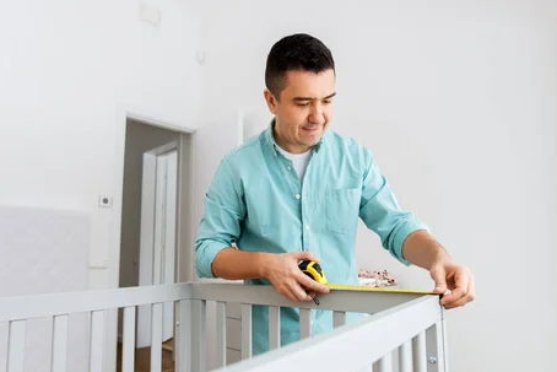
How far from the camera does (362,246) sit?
7.32 ft

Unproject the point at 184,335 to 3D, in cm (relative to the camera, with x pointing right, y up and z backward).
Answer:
(-24, -38, -102)

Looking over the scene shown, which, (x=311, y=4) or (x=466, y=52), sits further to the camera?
(x=311, y=4)

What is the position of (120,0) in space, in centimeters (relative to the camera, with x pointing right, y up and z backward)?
(-112, 131, -296)

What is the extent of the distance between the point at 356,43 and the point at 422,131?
0.71 metres

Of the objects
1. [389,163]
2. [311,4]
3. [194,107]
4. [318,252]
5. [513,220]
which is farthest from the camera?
[194,107]

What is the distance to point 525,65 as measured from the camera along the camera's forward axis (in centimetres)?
180

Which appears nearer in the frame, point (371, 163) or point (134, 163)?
point (371, 163)

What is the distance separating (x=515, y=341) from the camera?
1697mm

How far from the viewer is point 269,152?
1049 mm

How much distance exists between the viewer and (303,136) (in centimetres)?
97

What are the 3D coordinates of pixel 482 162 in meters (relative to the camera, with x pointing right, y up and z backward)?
(0.92, 0.10, -1.87)

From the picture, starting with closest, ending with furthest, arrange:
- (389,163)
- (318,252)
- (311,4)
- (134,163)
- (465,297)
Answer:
(465,297) < (318,252) < (389,163) < (311,4) < (134,163)

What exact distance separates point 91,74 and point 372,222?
2395 mm

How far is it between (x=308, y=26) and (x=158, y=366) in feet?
7.88

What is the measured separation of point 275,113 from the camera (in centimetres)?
101

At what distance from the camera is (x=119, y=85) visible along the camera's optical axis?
2.89 m

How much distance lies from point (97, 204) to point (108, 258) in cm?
36

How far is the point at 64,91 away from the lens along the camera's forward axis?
2.60 metres

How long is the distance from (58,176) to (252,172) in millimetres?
1990

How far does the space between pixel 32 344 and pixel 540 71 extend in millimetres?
2805

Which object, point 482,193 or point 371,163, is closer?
point 371,163

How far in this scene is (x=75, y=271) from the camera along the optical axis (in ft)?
8.01
